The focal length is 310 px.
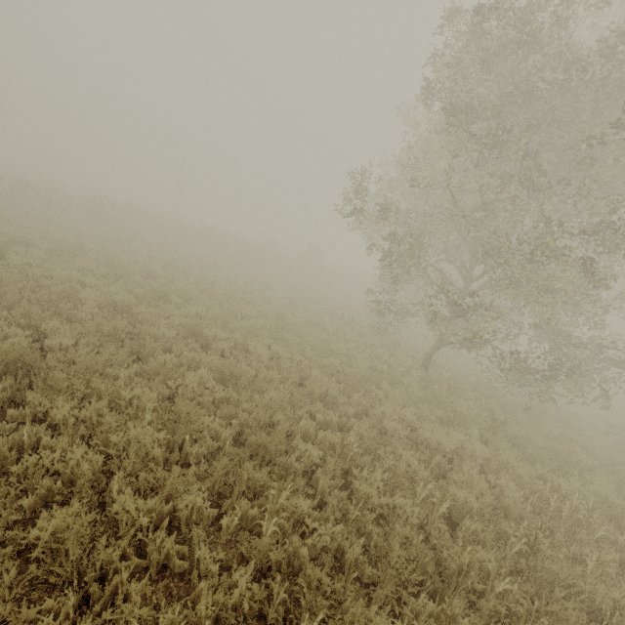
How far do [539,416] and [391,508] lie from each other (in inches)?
337

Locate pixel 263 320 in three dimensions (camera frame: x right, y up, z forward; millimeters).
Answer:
(-1905, -321, 12070)

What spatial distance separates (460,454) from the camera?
7301mm

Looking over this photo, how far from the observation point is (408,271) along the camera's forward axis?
35.1ft

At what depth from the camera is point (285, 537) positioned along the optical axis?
3.95 metres

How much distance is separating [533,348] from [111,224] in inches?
1086

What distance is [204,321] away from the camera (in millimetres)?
9719

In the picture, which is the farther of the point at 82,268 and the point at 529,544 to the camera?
the point at 82,268

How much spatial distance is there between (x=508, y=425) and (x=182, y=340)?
30.3 feet

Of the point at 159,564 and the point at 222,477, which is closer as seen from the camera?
the point at 159,564

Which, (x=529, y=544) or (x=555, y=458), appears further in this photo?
(x=555, y=458)

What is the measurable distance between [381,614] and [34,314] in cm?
823

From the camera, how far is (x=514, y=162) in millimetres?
7488

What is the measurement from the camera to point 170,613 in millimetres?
2797

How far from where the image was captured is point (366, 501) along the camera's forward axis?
4875 mm

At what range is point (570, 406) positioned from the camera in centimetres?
1334

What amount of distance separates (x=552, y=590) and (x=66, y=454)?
6.88 m

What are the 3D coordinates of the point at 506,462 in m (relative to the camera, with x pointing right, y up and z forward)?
(4.27, -3.31, 6.89)

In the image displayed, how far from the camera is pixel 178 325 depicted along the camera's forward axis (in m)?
9.76

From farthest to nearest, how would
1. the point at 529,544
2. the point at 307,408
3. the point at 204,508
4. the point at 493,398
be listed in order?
the point at 493,398 → the point at 307,408 → the point at 529,544 → the point at 204,508

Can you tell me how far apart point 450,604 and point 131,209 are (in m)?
31.8

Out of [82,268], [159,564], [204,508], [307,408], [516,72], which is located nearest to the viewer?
[159,564]

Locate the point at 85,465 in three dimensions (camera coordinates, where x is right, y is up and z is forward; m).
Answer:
(-2.72, -1.83, 3.74)
